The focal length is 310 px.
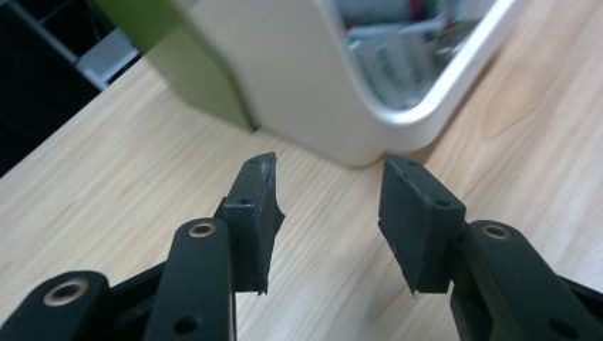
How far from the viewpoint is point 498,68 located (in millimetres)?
183

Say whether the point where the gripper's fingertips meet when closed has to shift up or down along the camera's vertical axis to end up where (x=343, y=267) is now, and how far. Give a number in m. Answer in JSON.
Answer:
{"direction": "down", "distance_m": 0.040}

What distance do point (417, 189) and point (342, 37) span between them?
0.173 ft

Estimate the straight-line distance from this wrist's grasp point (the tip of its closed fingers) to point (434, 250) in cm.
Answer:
4.6

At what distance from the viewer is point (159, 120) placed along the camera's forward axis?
1.041 feet

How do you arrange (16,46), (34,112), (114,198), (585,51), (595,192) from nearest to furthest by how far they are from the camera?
(595,192) < (585,51) < (114,198) < (16,46) < (34,112)

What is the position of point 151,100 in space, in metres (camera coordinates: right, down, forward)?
(-0.173, -0.081, 0.354)

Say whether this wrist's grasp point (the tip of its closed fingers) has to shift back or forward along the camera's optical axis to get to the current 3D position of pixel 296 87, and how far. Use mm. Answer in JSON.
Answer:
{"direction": "forward", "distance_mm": 28}

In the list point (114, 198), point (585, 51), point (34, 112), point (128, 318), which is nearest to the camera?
point (128, 318)

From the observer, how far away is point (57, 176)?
33.6 cm

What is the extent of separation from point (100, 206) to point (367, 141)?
245 millimetres

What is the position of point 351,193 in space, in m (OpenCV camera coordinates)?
(0.028, 0.013, 0.173)

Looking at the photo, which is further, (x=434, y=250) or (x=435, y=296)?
(x=435, y=296)

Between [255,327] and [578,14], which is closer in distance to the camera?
[255,327]

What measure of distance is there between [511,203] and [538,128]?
4.6 centimetres

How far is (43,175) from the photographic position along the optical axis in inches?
13.84

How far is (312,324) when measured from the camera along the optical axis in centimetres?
14.1

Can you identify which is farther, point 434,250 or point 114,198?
point 114,198

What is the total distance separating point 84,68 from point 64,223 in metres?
1.65

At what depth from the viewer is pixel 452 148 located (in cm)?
16.4

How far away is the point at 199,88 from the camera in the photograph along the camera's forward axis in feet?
0.77

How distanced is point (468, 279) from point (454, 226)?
12mm

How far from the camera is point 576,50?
16.9 centimetres

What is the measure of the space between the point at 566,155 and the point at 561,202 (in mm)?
25

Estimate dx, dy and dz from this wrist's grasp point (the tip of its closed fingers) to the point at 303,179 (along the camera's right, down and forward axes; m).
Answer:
(-0.008, -0.002, 0.080)

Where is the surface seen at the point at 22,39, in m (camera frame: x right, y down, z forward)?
(-1.355, -0.639, 1.488)

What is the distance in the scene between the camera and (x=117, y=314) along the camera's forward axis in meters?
0.06
